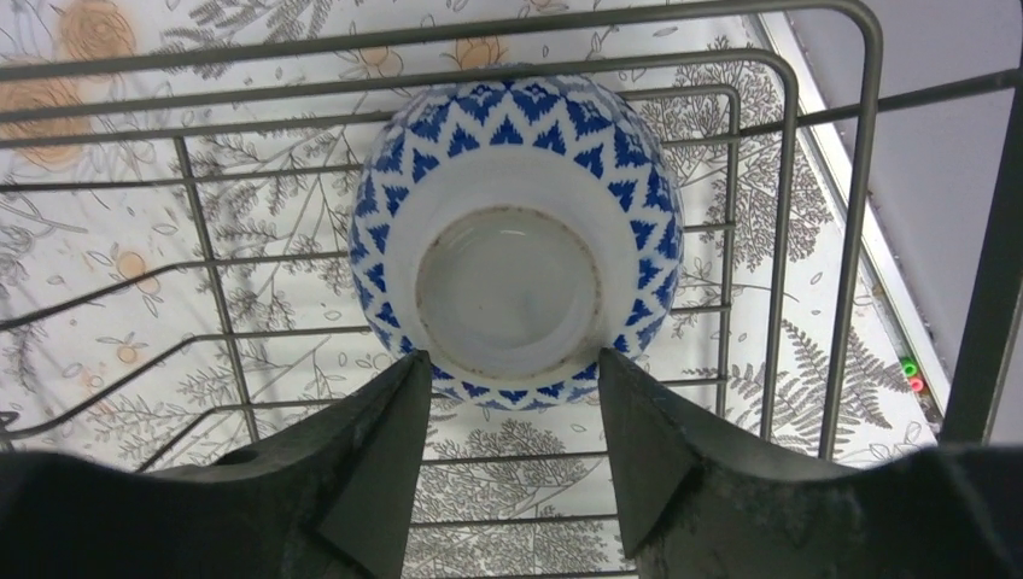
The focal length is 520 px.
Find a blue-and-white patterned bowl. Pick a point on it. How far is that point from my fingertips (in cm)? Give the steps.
Where the fingertips would meet: pixel (513, 359), depth ≈ 14.9 cm
Blue-and-white patterned bowl: pixel (516, 240), depth ≈ 13.6 cm
Forward = object depth − fingertip depth = 13.6 − 14.9 = -1.3 cm
Right of the fingertips ≈ 0.1 cm
Down from the fingertips ≈ -3.2 cm
Distance = √(forward² + right² + down²) = √((-1.3)² + 0.1² + (-3.2)²) = 3.5 cm
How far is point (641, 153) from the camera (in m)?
0.138
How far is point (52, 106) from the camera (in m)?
0.200
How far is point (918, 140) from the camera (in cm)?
19.5
